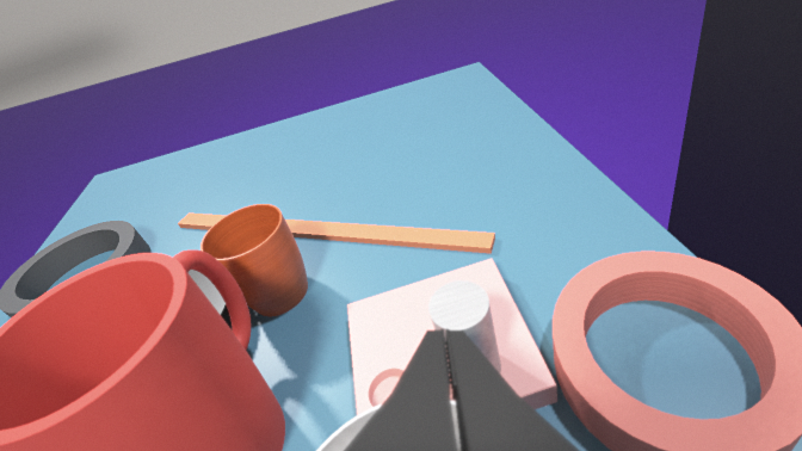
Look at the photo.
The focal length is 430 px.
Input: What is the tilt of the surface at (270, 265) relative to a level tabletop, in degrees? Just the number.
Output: 88
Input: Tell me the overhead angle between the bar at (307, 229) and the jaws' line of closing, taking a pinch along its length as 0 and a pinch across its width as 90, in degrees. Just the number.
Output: 18
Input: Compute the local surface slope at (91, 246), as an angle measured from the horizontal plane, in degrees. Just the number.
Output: 90
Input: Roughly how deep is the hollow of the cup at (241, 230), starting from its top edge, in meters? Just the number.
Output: 0.057
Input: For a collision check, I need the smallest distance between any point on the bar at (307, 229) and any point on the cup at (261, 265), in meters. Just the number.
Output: 0.034
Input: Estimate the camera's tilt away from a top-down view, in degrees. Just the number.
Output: 51
